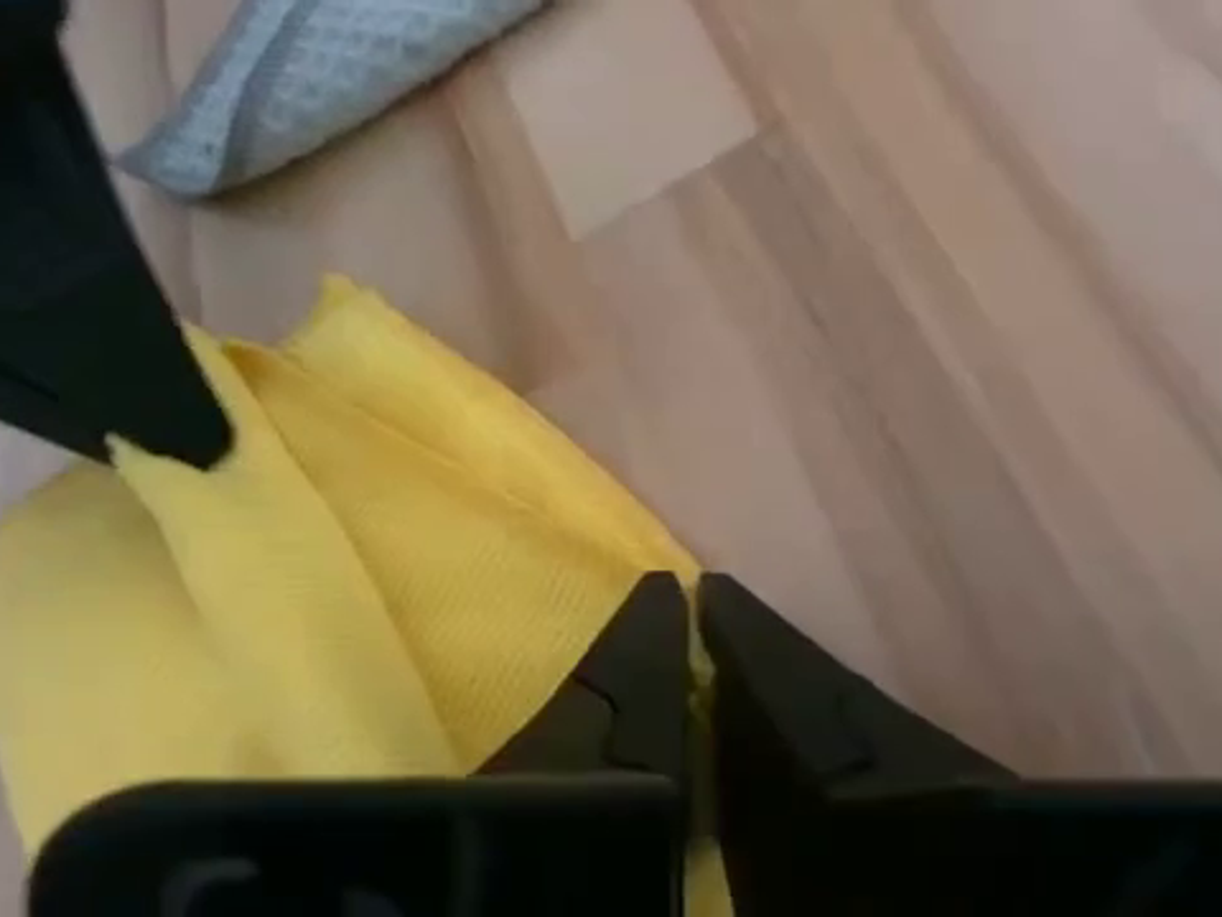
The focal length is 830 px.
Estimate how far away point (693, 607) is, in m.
0.10
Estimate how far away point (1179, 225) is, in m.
0.12
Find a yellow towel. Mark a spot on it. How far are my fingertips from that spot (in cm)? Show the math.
Where the fingertips would meet: pixel (712, 604), depth: about 10.9 cm
Yellow towel: pixel (314, 610), depth: about 13.2 cm
Ahead = object depth - fingertip depth = 13.2 - 10.9 = 2.3 cm
Right of the fingertips: about -6.1 cm
Down from the fingertips: about 0.5 cm
Total distance = sqrt(ahead^2 + right^2 + down^2) = sqrt(2.3^2 + (-6.1)^2 + 0.5^2) = 6.5 cm
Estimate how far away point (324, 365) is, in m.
0.16
